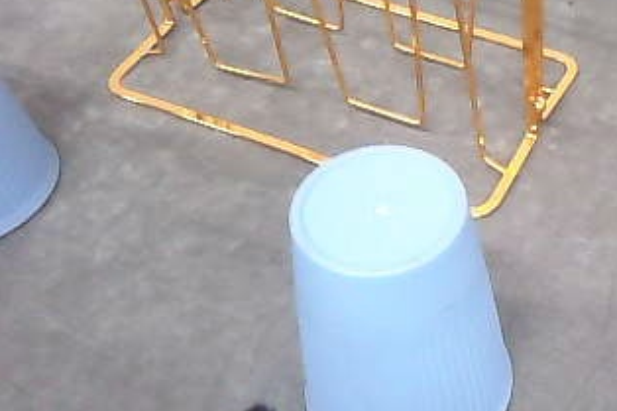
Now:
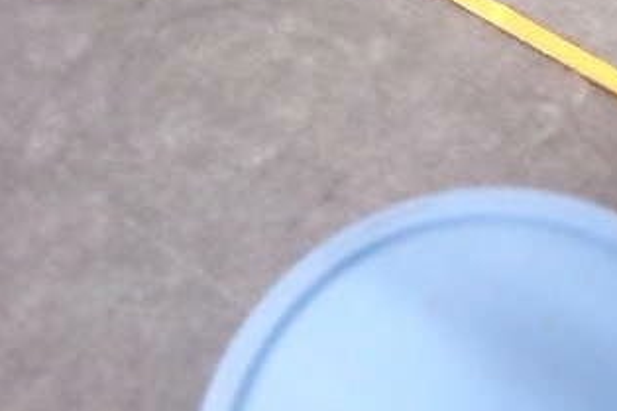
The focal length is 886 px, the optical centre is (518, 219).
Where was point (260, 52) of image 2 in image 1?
[227, 200]
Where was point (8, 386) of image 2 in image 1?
[98, 368]
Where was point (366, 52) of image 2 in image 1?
[286, 194]
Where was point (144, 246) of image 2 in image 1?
[171, 294]
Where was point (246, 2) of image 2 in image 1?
[216, 179]
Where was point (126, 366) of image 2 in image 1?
[167, 349]
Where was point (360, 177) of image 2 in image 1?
[289, 250]
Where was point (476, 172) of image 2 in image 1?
hidden
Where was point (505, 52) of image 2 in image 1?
hidden
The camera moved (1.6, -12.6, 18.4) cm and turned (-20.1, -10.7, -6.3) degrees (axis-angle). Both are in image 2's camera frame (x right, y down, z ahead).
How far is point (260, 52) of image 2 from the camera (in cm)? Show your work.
In image 1: (227, 200)
Lens distortion: small
Without the rotation = (227, 200) rotated by (20.1, 10.7, 6.3) degrees = (409, -144)
Disparity in y = -144 - 52 = -196 px
Pixels from centre = -144 - 219 = -363 px
Depth = (focal length * move down - pixels from centre * move ahead) / disparity = (886 * (-12.6) - (-363) * 18.4) / (-196) = (-11163.6 - (-6679.2)) / (-196) = -4484.4 / (-196) = 22.9 cm
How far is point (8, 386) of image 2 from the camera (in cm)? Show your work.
In image 1: (98, 368)
Lens distortion: small
Without the rotation = (98, 368) rotated by (20.1, 10.7, 6.3) degrees = (288, 18)
Disparity in y = 18 - 386 = -368 px
Pixels from centre = 18 - 219 = -201 px
Depth = (focal length * move down - pixels from centre * move ahead) / disparity = (886 * (-12.6) - (-201) * 18.4) / (-368) = (-11163.6 - (-3698.4)) / (-368) = -7465.2 / (-368) = 20.3 cm
